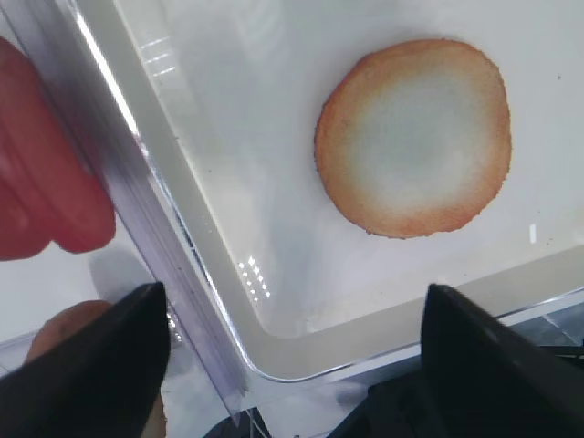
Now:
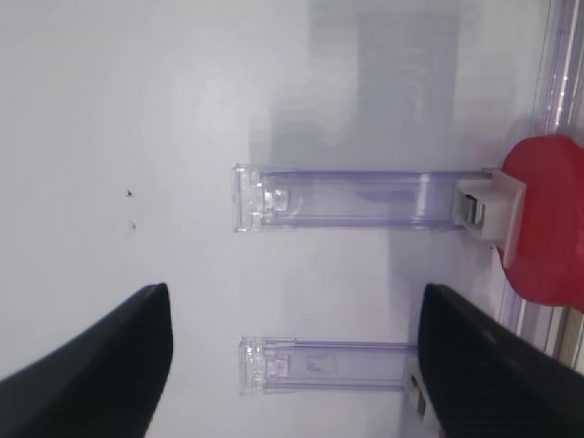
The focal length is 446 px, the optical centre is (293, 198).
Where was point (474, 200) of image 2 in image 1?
out of view
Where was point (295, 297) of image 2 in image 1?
out of view
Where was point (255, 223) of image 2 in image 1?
out of view
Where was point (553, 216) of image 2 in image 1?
out of view
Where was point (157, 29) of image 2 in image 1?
out of view
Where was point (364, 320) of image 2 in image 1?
out of view
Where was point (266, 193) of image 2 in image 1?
out of view
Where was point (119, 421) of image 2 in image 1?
on the gripper
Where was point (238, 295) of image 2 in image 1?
out of view
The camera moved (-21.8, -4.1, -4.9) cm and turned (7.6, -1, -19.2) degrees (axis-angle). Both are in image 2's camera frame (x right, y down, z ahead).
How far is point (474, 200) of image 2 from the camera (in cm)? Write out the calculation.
In image 1: out of view, so can't triangulate
Depth ≈ 23.1 cm
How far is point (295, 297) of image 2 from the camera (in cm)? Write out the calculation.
In image 1: out of view, so can't triangulate
Depth ≈ 28.2 cm
